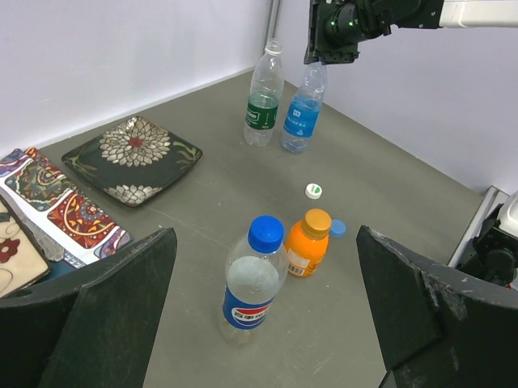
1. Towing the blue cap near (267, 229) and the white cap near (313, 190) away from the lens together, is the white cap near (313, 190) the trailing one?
no
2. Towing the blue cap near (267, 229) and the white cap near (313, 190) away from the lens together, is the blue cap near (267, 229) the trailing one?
yes
